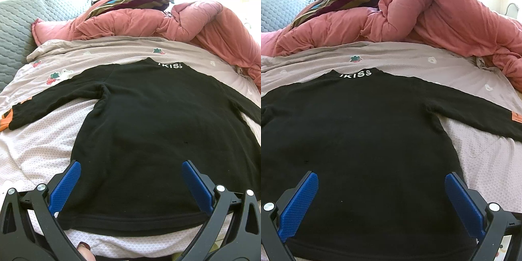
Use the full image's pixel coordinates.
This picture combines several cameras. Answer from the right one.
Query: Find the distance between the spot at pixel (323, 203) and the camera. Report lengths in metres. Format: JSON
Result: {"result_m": 0.17}
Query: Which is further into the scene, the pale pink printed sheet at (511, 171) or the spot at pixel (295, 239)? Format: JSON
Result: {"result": "pale pink printed sheet at (511, 171)"}
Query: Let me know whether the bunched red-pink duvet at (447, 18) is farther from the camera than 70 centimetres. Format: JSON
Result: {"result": false}
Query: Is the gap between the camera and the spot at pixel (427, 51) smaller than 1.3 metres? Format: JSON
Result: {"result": true}
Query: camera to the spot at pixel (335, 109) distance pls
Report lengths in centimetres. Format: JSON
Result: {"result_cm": 32}
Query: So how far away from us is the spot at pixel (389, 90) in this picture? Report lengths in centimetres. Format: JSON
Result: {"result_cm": 37}
